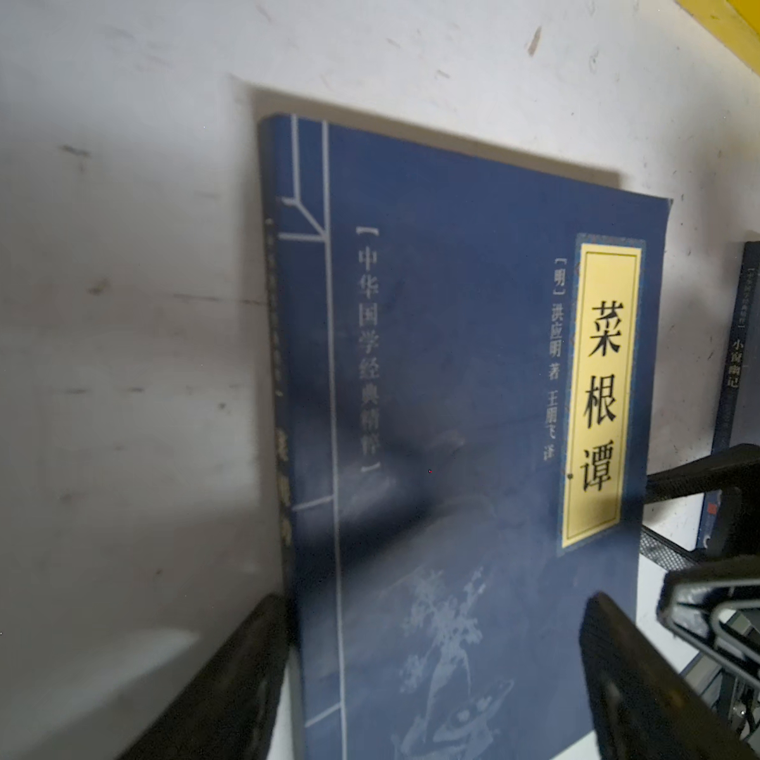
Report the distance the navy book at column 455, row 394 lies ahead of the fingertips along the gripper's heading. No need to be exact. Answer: 0.03 m
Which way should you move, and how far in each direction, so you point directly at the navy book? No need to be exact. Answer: Right 0.01 m, up 0.04 m
